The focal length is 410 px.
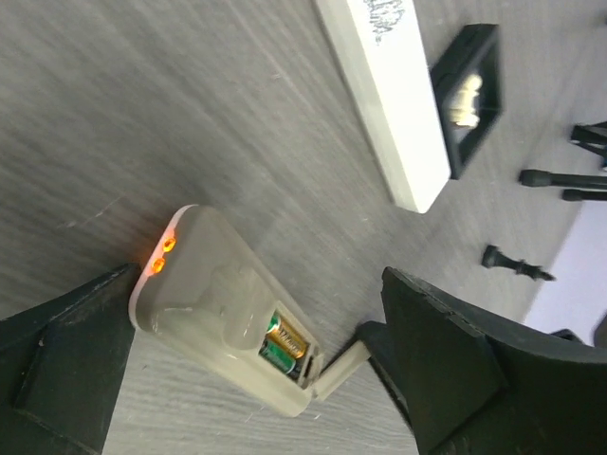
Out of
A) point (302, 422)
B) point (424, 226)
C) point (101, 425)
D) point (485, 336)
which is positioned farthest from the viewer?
point (424, 226)

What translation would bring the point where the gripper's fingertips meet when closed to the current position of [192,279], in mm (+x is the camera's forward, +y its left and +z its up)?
(-12, 22, 1)

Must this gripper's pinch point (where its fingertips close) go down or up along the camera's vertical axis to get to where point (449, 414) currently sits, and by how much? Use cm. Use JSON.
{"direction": "down", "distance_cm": 2.5}

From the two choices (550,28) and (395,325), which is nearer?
(395,325)

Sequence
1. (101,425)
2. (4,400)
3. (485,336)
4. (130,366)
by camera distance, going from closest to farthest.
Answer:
(4,400) → (485,336) → (101,425) → (130,366)

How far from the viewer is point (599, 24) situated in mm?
480

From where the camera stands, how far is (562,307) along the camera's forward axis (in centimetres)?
72.8

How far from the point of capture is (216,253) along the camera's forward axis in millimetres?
145

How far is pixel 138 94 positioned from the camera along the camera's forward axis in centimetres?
12.8

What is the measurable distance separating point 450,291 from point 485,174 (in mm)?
115

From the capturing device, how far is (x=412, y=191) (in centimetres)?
24.2

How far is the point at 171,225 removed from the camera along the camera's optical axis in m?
0.137

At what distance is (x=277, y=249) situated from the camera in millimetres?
202

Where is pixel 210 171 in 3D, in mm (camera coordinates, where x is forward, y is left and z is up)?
(158, 37, 22)

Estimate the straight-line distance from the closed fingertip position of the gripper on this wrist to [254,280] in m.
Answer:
0.015

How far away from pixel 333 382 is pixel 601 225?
705 mm

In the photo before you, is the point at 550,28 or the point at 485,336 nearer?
the point at 485,336

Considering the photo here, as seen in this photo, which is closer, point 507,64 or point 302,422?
point 302,422

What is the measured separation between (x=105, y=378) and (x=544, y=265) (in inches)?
29.15

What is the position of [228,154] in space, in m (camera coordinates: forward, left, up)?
(0.162, 0.030, 0.029)

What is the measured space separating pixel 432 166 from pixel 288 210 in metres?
0.098

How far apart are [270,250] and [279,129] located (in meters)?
0.058

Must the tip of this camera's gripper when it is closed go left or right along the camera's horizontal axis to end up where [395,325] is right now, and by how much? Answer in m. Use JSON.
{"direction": "right", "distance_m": 0.046}

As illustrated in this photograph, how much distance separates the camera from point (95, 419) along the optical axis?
10.5cm

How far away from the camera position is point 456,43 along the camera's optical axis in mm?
258

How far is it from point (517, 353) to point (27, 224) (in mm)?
129

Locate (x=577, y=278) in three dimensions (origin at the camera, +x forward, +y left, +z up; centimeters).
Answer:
(74.1, -46.8, -8.7)
